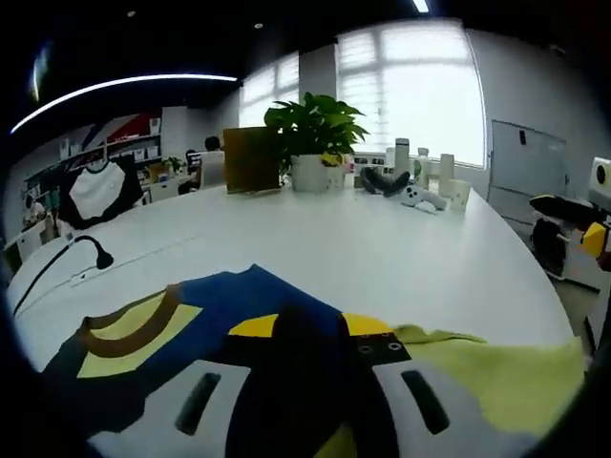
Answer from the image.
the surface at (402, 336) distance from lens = 11.7 cm
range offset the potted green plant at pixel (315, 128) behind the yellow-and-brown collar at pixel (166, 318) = 48.4 cm
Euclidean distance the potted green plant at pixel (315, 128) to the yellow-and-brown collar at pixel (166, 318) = 64.4 cm
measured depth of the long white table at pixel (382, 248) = 26.7 cm
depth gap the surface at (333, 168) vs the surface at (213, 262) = 41.9 cm
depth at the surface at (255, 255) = 25.3 cm
